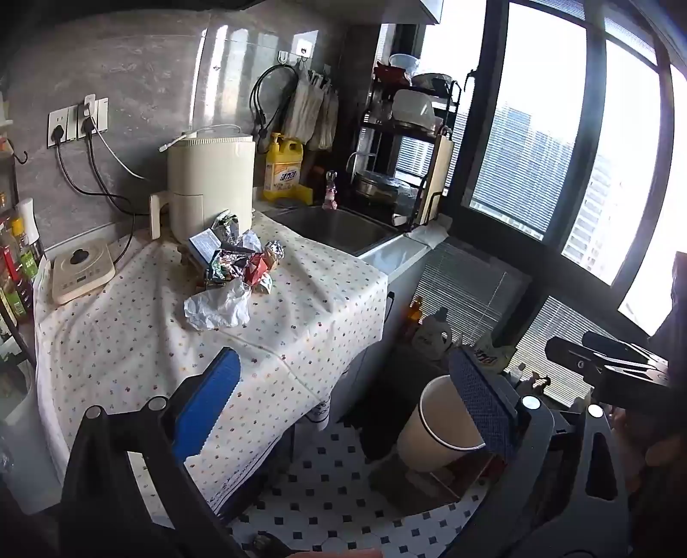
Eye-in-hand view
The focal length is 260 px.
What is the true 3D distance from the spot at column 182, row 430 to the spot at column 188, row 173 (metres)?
0.535 m
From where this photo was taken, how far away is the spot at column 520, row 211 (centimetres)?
80.3 cm
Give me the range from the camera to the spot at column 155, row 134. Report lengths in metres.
0.491 m
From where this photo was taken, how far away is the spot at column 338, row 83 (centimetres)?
85.8 cm
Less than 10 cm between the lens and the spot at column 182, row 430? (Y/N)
Y
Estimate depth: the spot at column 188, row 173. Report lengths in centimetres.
44.6 cm
